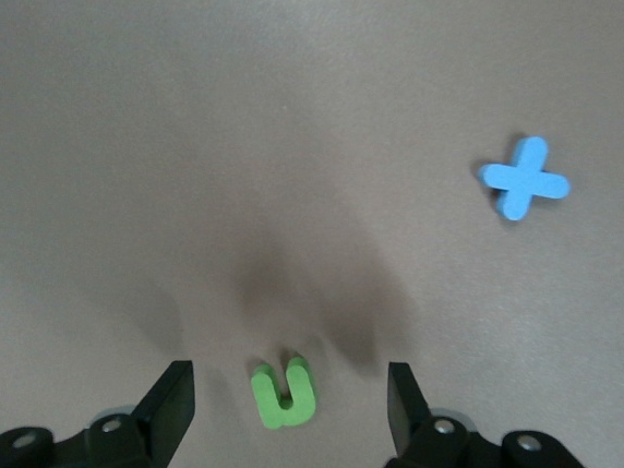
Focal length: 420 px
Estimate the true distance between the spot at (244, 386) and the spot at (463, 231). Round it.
10 centimetres
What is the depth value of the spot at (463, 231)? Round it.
16 centimetres
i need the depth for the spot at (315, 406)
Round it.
16 centimetres
